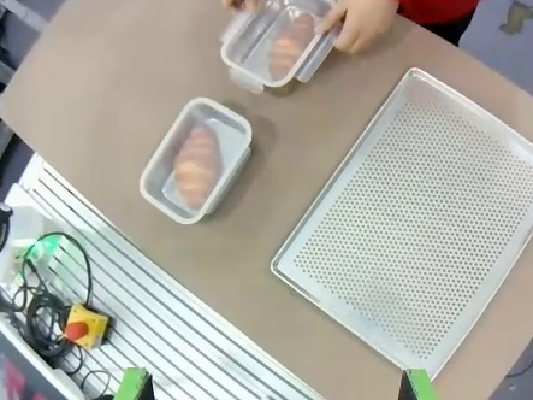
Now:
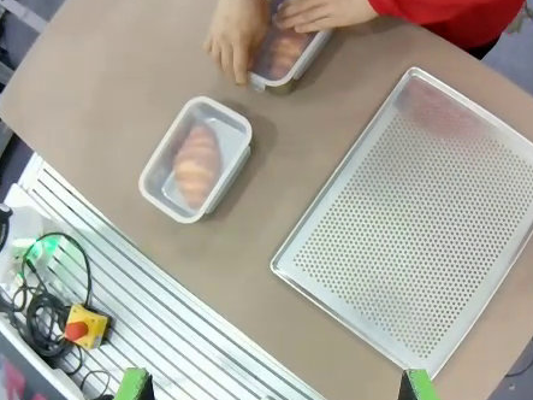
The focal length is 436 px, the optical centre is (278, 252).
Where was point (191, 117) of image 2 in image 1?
[192, 118]
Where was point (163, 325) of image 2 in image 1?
[163, 326]
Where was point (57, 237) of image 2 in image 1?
[57, 237]
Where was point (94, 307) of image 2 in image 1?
[94, 307]
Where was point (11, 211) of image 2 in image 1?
[11, 211]
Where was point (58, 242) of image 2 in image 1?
[59, 242]
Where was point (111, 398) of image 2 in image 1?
[111, 398]
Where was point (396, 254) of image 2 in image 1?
[396, 255]
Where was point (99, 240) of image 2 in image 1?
[100, 240]
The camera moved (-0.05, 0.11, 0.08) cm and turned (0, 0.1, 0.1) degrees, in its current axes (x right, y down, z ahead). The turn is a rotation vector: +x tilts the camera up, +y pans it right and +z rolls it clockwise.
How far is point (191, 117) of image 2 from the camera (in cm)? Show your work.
Match in image 1: (192, 118)
Lens distortion: too large to triangulate
Depth: about 69.4 cm
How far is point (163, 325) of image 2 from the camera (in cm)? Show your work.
Match in image 1: (163, 326)
Lens distortion: small
Corrected for the turn = (163, 326) rotated by (0, -0.1, -0.1) degrees = (162, 326)
Disparity in x = 162 - 163 = -1 px, too small to triangulate
Depth: about 87.6 cm
